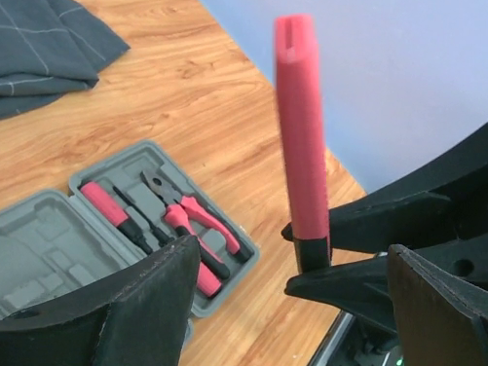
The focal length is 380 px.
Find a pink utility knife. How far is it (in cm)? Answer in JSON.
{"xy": [297, 67], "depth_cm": 9.3}
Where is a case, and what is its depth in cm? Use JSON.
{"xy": [50, 243], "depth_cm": 35.6}
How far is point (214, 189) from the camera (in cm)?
51.5
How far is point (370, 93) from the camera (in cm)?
70.6
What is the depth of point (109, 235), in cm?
37.6
